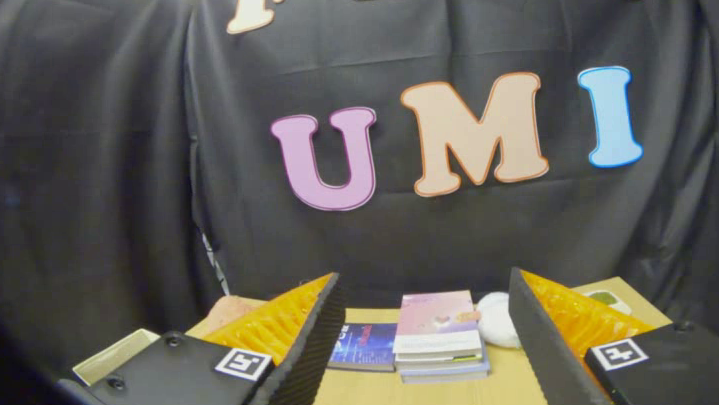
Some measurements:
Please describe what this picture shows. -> Two gripper fingers with orange inner parts extend towards a light wooden table holding books and a white rounded object, in front of a black curtain bearing large colourful letters.
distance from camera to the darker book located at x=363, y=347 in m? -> 0.629
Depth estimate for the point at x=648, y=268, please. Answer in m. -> 0.656
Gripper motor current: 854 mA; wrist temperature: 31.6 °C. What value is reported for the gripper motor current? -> The gripper motor current is reported as 854 mA.
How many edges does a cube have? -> Twelve edges
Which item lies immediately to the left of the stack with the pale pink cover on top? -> A dark blue book
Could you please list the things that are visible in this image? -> Visible are a black curtain, large colourful letters, a light wooden table, several books, a white rounded object and two gripper fingers with black-and-white markers.
